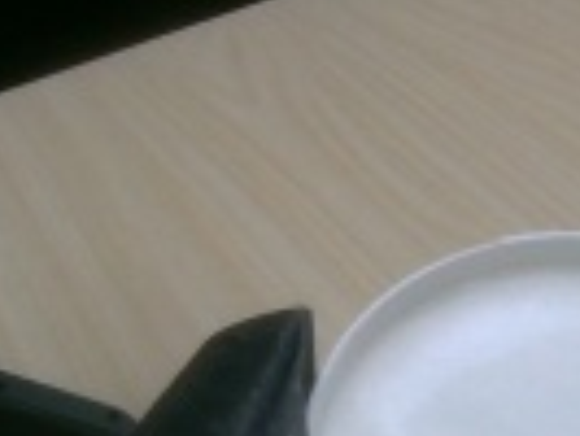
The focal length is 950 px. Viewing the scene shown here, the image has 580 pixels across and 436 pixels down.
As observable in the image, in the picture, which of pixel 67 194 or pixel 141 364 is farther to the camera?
pixel 67 194

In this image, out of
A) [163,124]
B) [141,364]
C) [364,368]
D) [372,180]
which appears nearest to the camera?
[364,368]

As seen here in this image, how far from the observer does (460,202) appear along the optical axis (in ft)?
1.218

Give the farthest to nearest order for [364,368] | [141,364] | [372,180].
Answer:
1. [372,180]
2. [141,364]
3. [364,368]

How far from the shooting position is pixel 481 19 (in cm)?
47.3

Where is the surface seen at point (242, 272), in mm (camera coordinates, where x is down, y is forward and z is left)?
(21, 359, 16)

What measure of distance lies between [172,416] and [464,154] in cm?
32.7

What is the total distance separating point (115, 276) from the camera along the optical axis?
0.367 meters

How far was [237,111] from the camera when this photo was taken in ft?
1.436

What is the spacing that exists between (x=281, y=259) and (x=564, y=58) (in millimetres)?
177

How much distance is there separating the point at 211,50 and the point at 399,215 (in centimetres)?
15.6

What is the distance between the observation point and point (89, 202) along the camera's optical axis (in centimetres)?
40.4

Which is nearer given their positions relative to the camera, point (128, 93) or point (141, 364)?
point (141, 364)

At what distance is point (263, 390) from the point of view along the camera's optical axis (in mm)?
84

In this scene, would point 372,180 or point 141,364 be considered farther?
point 372,180

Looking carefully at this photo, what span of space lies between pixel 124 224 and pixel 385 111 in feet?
0.398

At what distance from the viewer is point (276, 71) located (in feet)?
1.504

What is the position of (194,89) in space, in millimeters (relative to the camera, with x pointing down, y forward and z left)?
(-57, 456, 41)

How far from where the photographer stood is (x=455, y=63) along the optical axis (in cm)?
44.7

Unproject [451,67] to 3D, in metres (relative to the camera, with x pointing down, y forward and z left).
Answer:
(-0.070, 0.443, -0.076)

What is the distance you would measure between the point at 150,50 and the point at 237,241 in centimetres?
15.3

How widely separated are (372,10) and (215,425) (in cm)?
43.3

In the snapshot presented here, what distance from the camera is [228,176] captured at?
1.326ft
